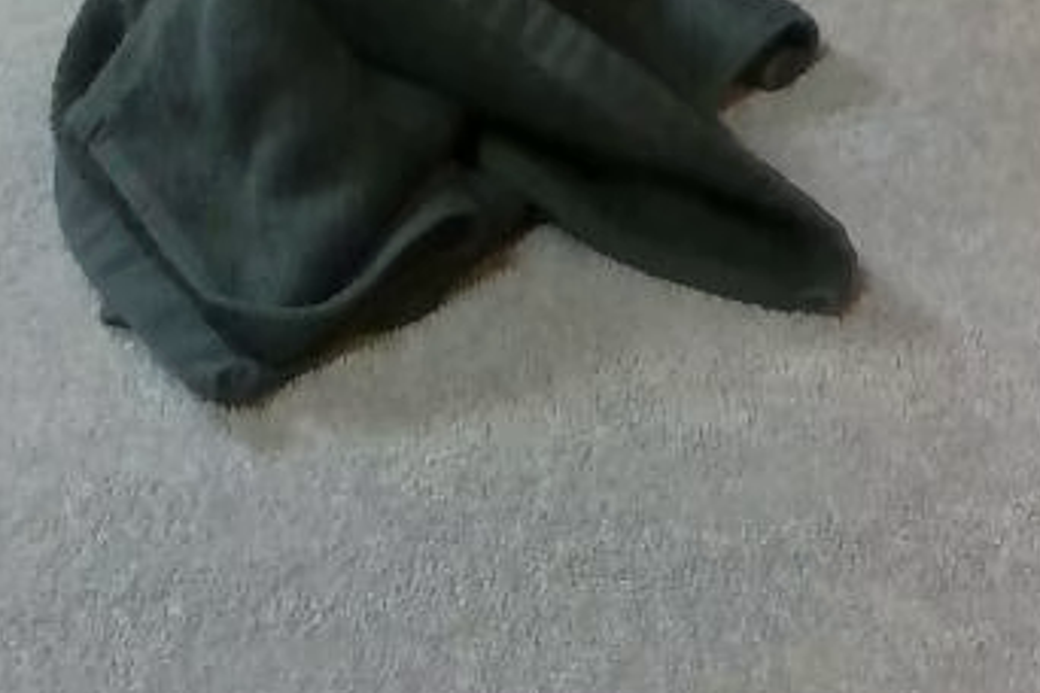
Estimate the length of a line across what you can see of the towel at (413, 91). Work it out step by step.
Real span ≈ 22.9 cm
Opposite edges: (53, 147), (816, 29)
Span in pixels = √((816 - 53)² + (147 - 29)²) = 772 px
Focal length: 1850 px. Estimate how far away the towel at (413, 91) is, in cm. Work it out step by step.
Depth = focal length × real span / span in pixels = 1850 × 22.9 / 772 = 54.9 cm
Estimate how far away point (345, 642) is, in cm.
42.7
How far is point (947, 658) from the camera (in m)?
0.402
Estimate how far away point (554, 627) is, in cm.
42.1
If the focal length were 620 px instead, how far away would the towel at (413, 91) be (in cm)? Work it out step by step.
Depth = focal length × real span / span in pixels = 620 × 22.9 / 772 = 18.4 cm
